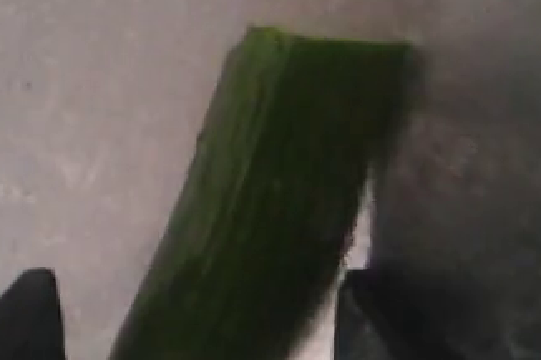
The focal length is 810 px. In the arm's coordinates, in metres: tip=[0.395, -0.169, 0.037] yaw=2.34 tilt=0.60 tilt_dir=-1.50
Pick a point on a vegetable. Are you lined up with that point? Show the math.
Vegetable: at (302, 110)
Spot straight below the gripper: (200, 327)
Offset right in the picture ~ 0.017 m
Offset up in the picture ~ 0.032 m
Picture right, in the arm's axes = (cos(yaw), sin(yaw)) = (cos(2.34), sin(2.34)) = (-0.696, 0.718)
Picture up, in the arm's axes = (-sin(yaw), cos(yaw)) = (-0.718, -0.696)
Move = offset right * picture right + offset up * picture up = 0.017 * (-0.696, 0.718) + 0.032 * (-0.718, -0.696) = (-0.035, -0.010) m
Target = tip + move = (0.395, -0.169) + (-0.035, -0.010) = (0.360, -0.179) m
Distance to move = sqrt((-0.035)**2 + (-0.010)**2) = 0.036 m
Lined up (within 0.02 m)? 0.036 >= 0.02, so no
